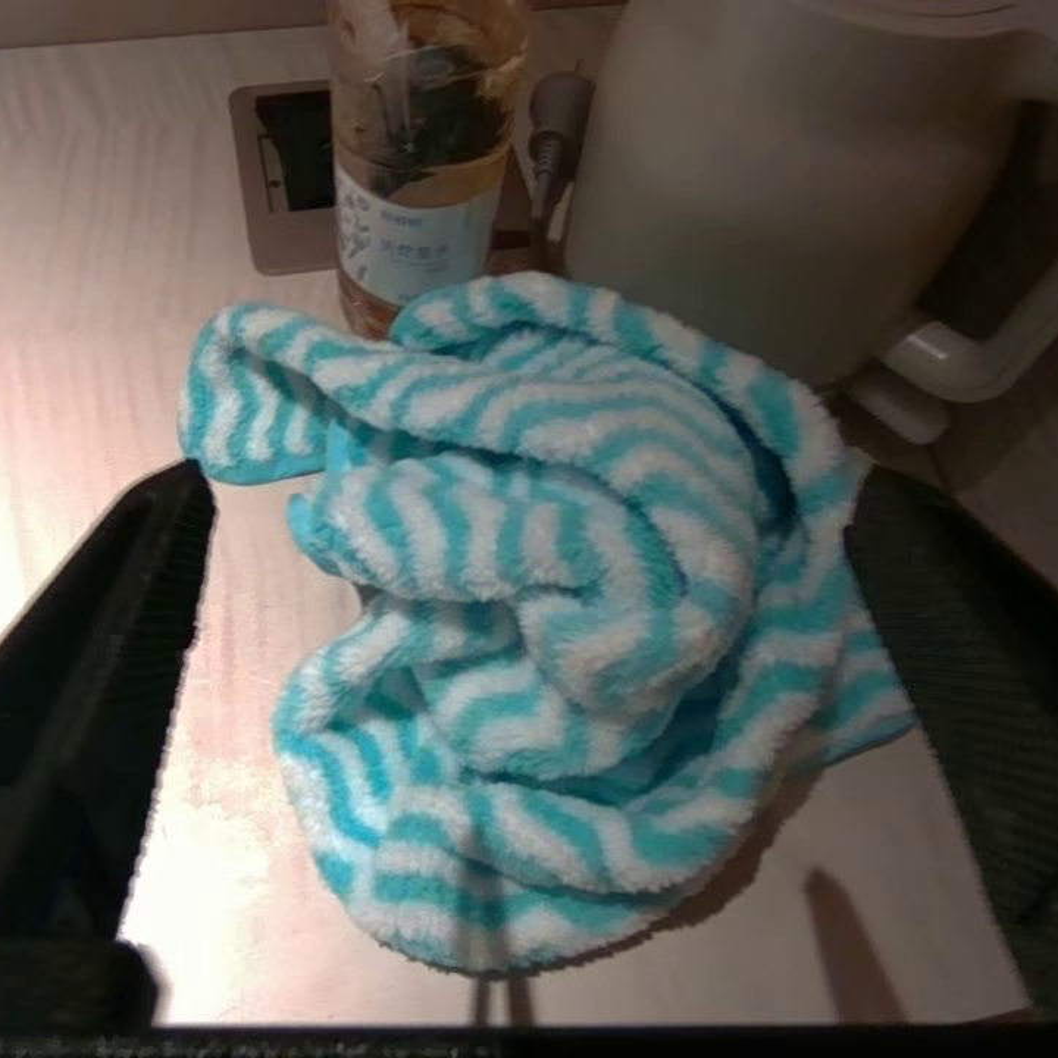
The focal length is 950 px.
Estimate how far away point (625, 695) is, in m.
0.240
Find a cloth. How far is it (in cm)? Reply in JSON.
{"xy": [545, 619], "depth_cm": 24.7}
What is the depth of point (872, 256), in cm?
29.4
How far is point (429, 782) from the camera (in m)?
0.284
